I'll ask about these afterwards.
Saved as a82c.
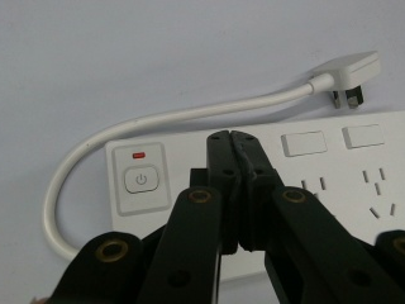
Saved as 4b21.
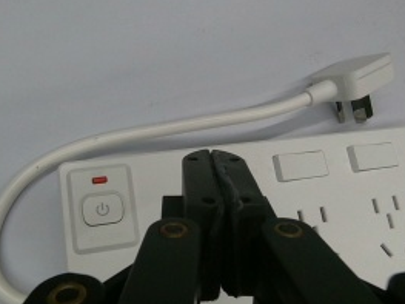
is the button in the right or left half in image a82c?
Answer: Left.
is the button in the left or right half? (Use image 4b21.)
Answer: Left.
